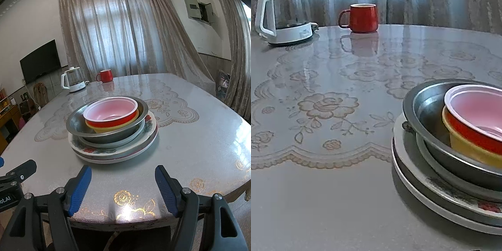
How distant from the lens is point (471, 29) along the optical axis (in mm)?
1809

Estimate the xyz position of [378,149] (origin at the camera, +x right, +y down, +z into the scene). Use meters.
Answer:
(0.003, 0.028, 0.313)

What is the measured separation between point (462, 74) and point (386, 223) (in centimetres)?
40.1

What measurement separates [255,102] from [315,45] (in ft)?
1.10

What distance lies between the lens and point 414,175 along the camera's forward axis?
221 mm

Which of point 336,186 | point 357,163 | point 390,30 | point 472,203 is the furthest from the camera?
point 390,30

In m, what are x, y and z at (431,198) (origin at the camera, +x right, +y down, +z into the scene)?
(0.045, 0.058, 0.211)

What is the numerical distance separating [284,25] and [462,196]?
67.3 centimetres

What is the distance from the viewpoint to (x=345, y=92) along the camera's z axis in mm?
444

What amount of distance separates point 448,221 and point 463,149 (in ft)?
0.21

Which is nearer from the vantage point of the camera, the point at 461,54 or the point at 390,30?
the point at 461,54

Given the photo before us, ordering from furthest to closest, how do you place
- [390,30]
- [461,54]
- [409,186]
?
[390,30], [461,54], [409,186]

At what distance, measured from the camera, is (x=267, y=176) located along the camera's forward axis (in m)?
0.27

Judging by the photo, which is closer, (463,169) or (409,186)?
(463,169)

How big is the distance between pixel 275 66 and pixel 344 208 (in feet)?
1.46

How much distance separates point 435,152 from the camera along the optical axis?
21.7 cm

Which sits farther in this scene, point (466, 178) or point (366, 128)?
point (366, 128)

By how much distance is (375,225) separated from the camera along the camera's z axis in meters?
0.22

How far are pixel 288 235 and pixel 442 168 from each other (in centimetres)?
14.5

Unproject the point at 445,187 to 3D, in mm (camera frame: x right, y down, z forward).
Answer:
(57, 49, 211)

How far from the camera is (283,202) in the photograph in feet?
0.79

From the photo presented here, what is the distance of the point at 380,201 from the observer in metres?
0.24

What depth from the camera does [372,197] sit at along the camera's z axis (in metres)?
0.25
